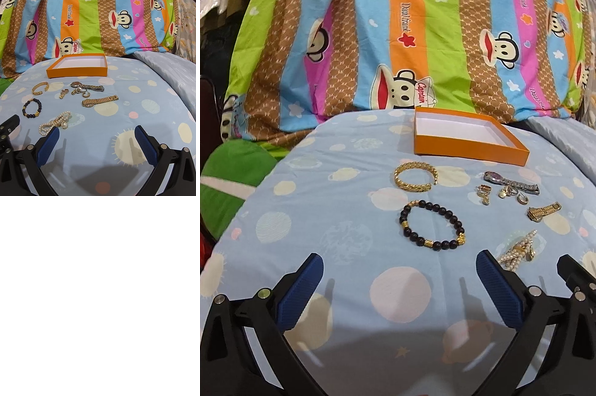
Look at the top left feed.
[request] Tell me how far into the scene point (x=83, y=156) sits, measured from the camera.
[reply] Estimated at 11.5 cm.
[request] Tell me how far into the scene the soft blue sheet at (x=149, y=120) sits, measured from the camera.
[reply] Estimated at 16.1 cm.
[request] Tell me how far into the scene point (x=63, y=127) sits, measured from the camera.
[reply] Estimated at 14.9 cm.
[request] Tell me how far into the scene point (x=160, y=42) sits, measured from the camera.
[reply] Estimated at 58.0 cm.
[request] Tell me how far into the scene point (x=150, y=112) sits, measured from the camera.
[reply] Estimated at 17.7 cm.
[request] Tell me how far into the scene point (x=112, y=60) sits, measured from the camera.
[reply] Estimated at 43.3 cm.
